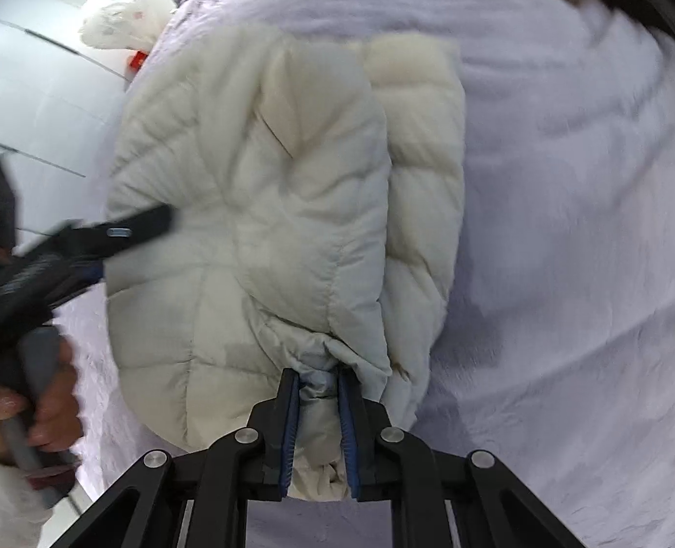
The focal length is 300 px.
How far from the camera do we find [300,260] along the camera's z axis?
0.359 ft

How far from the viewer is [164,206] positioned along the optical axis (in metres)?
0.142

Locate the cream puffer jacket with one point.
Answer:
(252, 205)

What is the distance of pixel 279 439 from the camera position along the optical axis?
0.069 metres

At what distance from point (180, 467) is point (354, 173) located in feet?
0.377

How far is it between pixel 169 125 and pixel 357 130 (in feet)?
0.377

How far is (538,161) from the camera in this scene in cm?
15.4

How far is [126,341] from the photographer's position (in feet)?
0.461

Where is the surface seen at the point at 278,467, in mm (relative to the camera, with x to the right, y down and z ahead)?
(-14, 47, 61)

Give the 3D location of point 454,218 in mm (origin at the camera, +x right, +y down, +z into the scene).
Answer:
(49, -24, 117)

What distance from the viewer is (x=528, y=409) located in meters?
0.123

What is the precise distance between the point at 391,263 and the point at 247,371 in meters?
0.079

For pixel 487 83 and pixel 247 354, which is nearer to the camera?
pixel 247 354

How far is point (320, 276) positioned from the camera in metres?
0.106

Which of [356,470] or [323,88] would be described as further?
[323,88]

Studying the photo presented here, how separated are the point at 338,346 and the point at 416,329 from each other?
1.23 inches

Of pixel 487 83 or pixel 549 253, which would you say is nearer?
pixel 549 253

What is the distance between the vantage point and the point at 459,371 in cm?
14.5
